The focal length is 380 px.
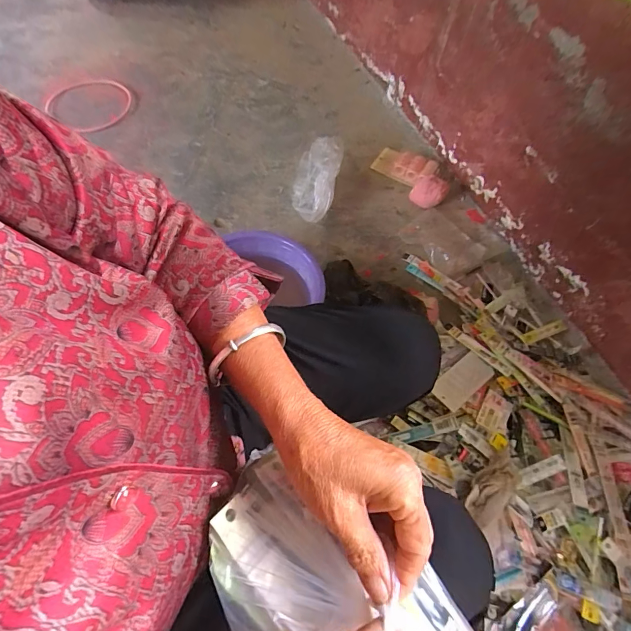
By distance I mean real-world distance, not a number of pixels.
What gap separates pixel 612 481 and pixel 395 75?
130.6cm

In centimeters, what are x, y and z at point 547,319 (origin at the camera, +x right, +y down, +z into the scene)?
(58.0, 0.9, 96.1)

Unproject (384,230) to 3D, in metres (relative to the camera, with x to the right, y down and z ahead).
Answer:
(0.185, -0.228, 1.029)

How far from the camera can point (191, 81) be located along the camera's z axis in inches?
49.03

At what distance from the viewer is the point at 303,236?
1.003 meters

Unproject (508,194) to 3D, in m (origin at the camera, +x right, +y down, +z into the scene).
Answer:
(0.498, -0.312, 0.994)

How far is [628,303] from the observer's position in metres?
0.792

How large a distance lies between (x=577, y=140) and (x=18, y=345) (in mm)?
1010

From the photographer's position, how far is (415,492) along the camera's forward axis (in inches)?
8.48

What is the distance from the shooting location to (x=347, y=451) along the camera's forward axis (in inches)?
8.70

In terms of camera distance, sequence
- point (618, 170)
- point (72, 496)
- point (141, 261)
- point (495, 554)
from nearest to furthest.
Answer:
point (72, 496) → point (141, 261) → point (495, 554) → point (618, 170)

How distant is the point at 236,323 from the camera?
265mm

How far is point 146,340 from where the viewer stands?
0.211 metres

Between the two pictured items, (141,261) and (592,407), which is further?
(592,407)

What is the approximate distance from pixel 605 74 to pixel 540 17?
231 millimetres

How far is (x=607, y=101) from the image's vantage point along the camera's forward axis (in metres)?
0.742

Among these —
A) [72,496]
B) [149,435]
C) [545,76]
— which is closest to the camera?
[72,496]

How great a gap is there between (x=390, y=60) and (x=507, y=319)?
3.244 feet

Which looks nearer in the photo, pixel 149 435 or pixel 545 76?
pixel 149 435

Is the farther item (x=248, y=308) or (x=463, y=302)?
(x=463, y=302)

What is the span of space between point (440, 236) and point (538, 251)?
0.236m

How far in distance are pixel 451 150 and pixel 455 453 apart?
2.906 feet

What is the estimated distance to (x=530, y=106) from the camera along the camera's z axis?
893mm
